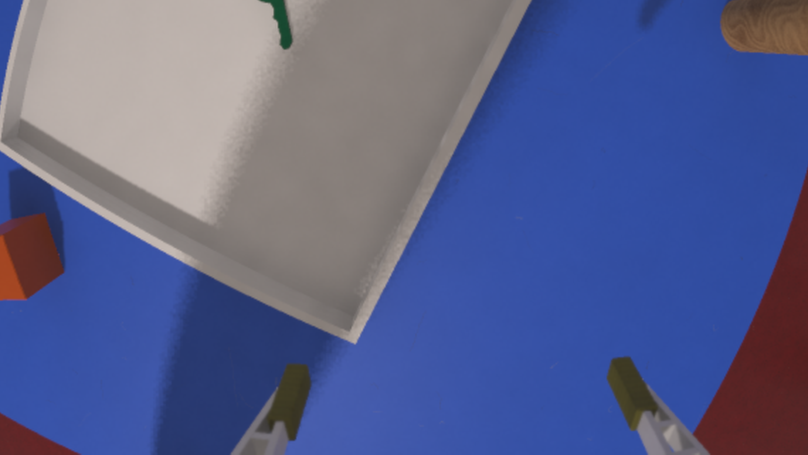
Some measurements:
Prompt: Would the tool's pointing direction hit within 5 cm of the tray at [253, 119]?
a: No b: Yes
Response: a: No

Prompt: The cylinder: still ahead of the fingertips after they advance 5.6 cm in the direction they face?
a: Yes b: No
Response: a: Yes

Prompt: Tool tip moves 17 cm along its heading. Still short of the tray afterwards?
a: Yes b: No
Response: b: No

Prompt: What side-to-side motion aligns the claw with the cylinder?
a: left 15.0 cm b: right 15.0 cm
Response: b: right 15.0 cm

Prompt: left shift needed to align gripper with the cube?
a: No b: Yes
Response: b: Yes

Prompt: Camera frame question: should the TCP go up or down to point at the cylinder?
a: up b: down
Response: a: up

